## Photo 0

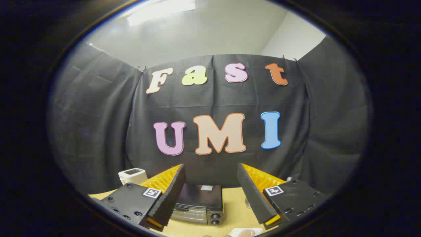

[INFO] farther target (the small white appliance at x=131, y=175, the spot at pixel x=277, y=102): The spot at pixel x=277, y=102.
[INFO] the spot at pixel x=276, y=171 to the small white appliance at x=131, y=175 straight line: 41.3 inches.
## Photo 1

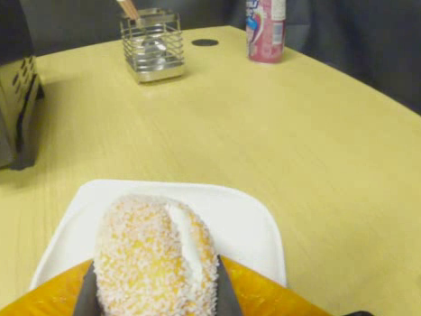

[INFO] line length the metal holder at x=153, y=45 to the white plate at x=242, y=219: 11.5 inches.
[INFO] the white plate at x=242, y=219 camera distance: 7.6 inches.
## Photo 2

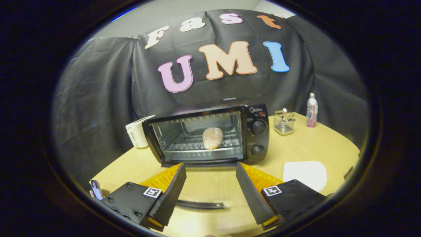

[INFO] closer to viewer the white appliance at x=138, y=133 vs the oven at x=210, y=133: The oven.
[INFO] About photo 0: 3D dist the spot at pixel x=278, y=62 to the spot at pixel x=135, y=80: 61.4 inches.
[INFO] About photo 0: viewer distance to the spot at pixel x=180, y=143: 29.3 inches.
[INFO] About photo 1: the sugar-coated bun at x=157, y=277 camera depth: 4.1 inches.
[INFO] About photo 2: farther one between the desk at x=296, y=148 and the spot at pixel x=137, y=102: The spot at pixel x=137, y=102.
